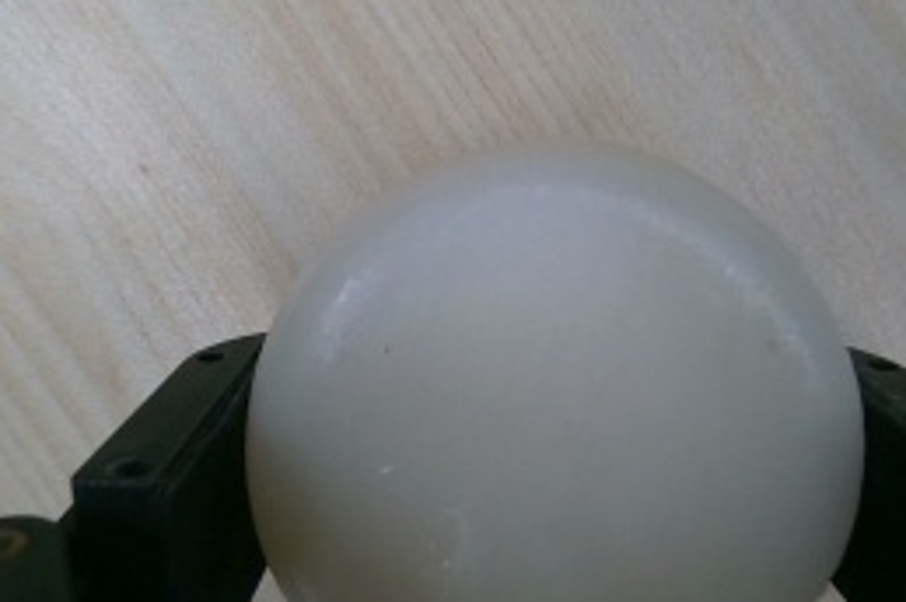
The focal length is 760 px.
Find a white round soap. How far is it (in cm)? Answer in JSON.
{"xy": [554, 421], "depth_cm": 7.1}
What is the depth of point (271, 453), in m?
0.076
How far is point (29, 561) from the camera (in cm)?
6.2
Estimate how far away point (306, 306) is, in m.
0.075
